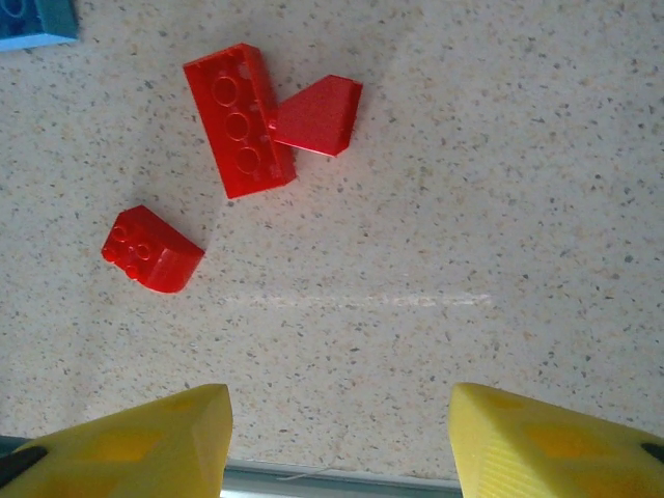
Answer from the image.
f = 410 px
How long is a straight line from the fingertips to the blue lego at (31, 23)? Tell me briefly.
Answer: I estimate 8.9 inches.
The small red lego at (143, 246) sideways from the fingers: how far? Tell me briefly.
Answer: That's 4.1 inches left.
how much further does the gripper need to advance to be level with the small red lego at (143, 246)
Tell me briefly.
Answer: Around 5.1 inches forward.
